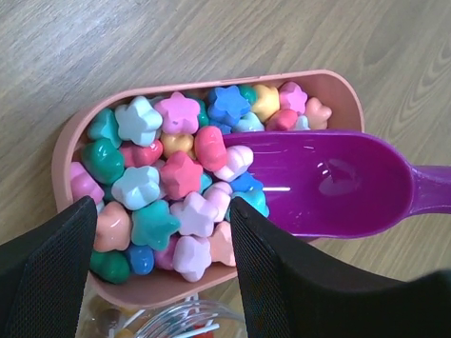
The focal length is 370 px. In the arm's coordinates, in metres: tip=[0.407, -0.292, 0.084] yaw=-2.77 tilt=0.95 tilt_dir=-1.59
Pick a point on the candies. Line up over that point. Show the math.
Candies: pixel (165, 181)
Where the gripper would land: (131, 195)
Offset right in the picture ≈ 0.017 m
Offset up in the picture ≈ 0.006 m
Picture right, in the arm's axes = (cos(yaw), sin(yaw)) = (cos(-2.77), sin(-2.77)) = (-0.932, -0.363)
Picture up, in the arm's axes = (-sin(yaw), cos(yaw)) = (0.363, -0.932)
Move = offset right × picture right + offset up × picture up = 0.017 × (-0.932, -0.363) + 0.006 × (0.363, -0.932) = (-0.014, -0.012) m
Target = tip + move = (0.407, -0.292) + (-0.014, -0.012) = (0.393, -0.304) m
Distance to move = √((-0.014)² + (-0.012)²) = 0.018 m
Lined up to begin with (within 0.02 m)? 0.018 < 0.02, so yes
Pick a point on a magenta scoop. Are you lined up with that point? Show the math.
Magenta scoop: pixel (336, 183)
Where the gripper would land: (131, 195)
Offset right in the picture ≈ 0.109 m
Offset up in the picture ≈ 0.004 m
Picture right, in the arm's axes = (cos(yaw), sin(yaw)) = (cos(-2.77), sin(-2.77)) = (-0.932, -0.363)
Picture up, in the arm's axes = (-sin(yaw), cos(yaw)) = (0.363, -0.932)
Move = offset right × picture right + offset up × picture up = 0.109 × (-0.932, -0.363) + 0.004 × (0.363, -0.932) = (-0.100, -0.043) m
Target = tip + move = (0.407, -0.292) + (-0.100, -0.043) = (0.307, -0.335) m
Distance to move = √((-0.100)² + (-0.043)²) = 0.109 m
Lined up (within 0.02 m)? 0.109 ≥ 0.02, so no
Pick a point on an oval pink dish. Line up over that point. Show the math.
Oval pink dish: pixel (65, 162)
Where the gripper would land: (131, 195)
Offset right in the picture ≈ -0.031 m
Offset up in the picture ≈ 0.016 m
Picture right, in the arm's axes = (cos(yaw), sin(yaw)) = (cos(-2.77), sin(-2.77)) = (-0.932, -0.363)
Picture up, in the arm's axes = (-sin(yaw), cos(yaw)) = (0.363, -0.932)
Move = offset right × picture right + offset up × picture up = -0.031 × (-0.932, -0.363) + 0.016 × (0.363, -0.932) = (0.035, -0.004) m
Target = tip + move = (0.407, -0.292) + (0.035, -0.004) = (0.442, -0.296) m
Distance to move = √(0.035² + (-0.004)²) = 0.035 m
Lined up to begin with (within 0.02 m)? 0.035 ≥ 0.02, so no
